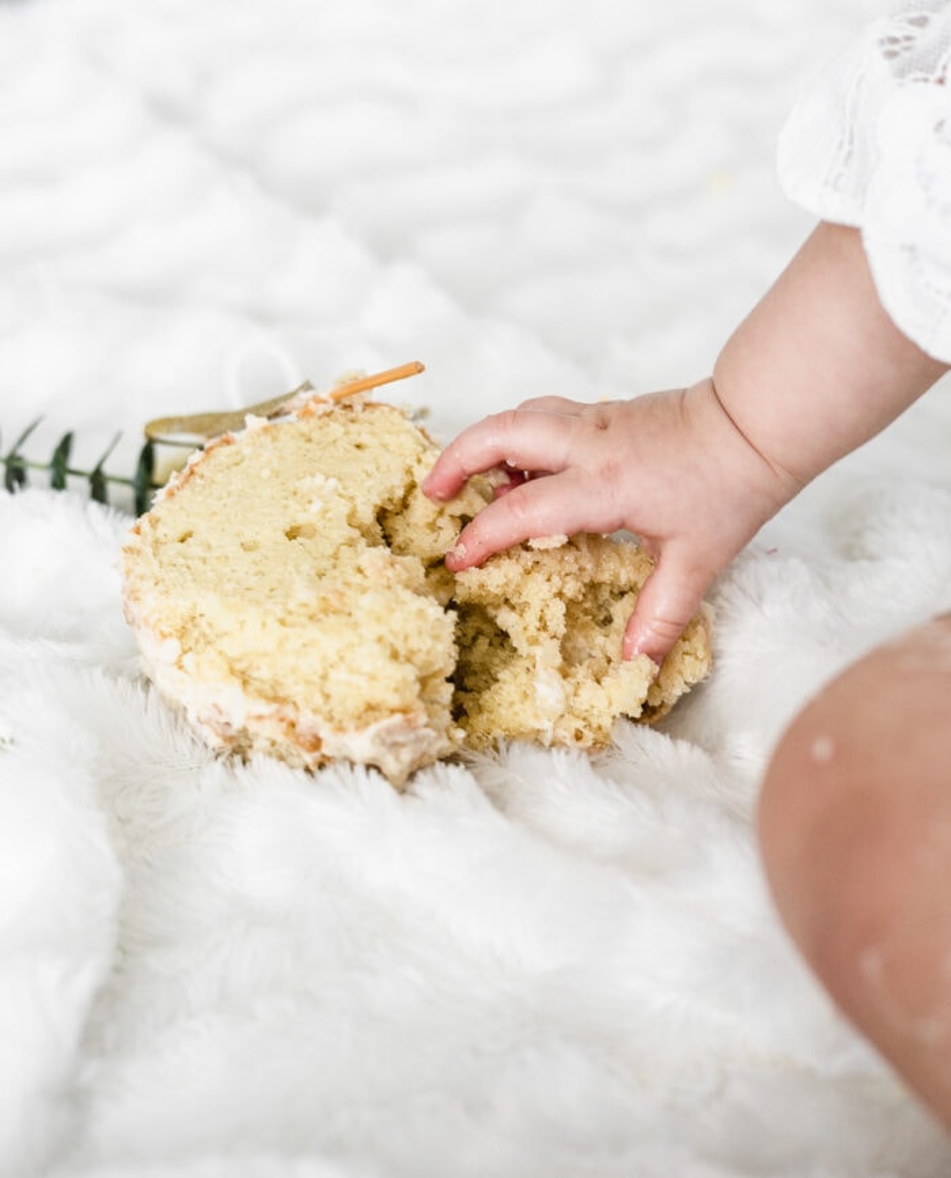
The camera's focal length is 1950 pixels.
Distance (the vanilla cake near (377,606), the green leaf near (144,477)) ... 15.9 centimetres
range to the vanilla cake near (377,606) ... 44.9 centimetres
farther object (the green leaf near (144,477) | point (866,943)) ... the green leaf near (144,477)
